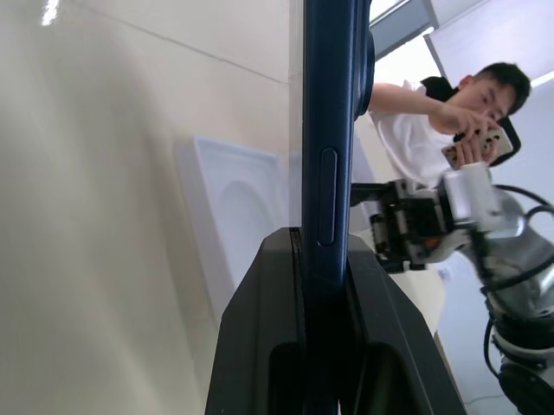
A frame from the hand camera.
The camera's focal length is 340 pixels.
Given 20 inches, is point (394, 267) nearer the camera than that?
Yep
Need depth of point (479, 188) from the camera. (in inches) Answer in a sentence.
Point (479, 188) sits 9.1 inches from the camera.
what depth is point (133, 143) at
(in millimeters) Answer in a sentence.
The distance from the camera to point (133, 143) is 198 millimeters.
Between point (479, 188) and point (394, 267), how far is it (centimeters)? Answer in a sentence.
Taking depth into account, point (394, 267) and point (479, 188) are 9.7 centimeters apart.
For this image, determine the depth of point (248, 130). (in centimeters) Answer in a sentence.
From the viewpoint of this photo, point (248, 130) is 30.3 centimeters away.
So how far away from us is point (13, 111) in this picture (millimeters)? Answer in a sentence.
Looking through the camera, point (13, 111) is about 148 millimeters away.
